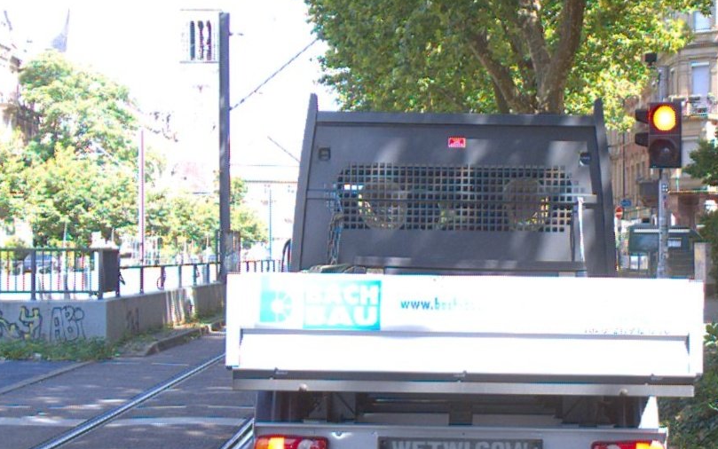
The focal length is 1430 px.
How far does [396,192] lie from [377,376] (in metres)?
2.61

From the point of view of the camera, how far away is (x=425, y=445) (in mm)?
6656

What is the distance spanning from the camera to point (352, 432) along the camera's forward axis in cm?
664

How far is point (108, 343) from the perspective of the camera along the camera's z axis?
20.8m

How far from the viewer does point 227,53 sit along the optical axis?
3571 centimetres

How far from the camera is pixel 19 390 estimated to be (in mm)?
15780

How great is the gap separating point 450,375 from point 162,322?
19.8 metres

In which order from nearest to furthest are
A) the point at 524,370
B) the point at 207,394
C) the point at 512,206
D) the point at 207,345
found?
the point at 524,370, the point at 512,206, the point at 207,394, the point at 207,345

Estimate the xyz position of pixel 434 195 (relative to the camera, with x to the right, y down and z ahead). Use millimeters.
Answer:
(456, -165, 8588)

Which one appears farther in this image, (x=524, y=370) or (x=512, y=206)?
(x=512, y=206)

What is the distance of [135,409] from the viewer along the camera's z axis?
14.2m

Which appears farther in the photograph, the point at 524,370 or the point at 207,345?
the point at 207,345

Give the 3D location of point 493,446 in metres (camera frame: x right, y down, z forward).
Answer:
(0.63, 0.99, 6.63)

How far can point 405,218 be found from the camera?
8.69m

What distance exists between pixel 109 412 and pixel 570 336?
845 cm

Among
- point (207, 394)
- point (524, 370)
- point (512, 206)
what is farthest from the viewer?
point (207, 394)

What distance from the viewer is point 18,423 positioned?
12.9 m

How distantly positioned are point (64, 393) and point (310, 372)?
9.81 meters

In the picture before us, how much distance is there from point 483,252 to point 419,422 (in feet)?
4.89

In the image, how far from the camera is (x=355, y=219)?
8599 millimetres

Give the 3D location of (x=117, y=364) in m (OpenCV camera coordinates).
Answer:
(-3.22, 1.79, 19.42)

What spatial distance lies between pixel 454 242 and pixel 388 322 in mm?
2469
